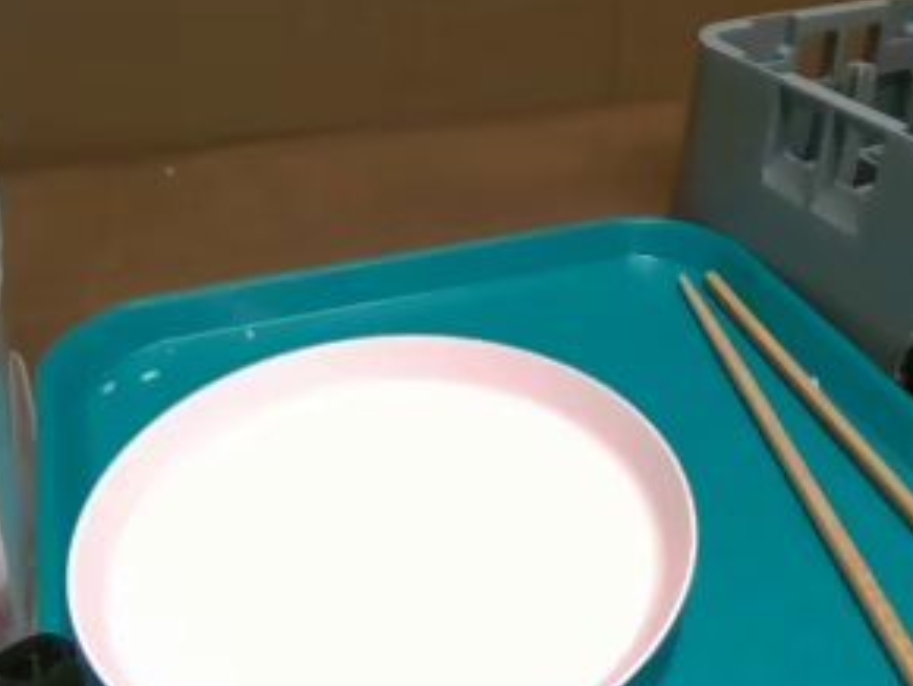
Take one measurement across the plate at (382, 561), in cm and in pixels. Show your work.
Real size ≈ 17.7 cm
Opposite edges: (70, 564), (691, 564)
Size in the image = 691 − 70 = 621 px
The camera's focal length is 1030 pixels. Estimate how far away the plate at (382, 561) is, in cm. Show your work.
Distance from the camera = focal length × real size / size in the image = 1030 × 17.7 / 621 = 29.4 cm
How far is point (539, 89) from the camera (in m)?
0.647
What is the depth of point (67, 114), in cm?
54.9
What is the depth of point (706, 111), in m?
0.484
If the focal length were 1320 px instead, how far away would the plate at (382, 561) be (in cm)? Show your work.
Distance from the camera = focal length × real size / size in the image = 1320 × 17.7 / 621 = 37.6 cm
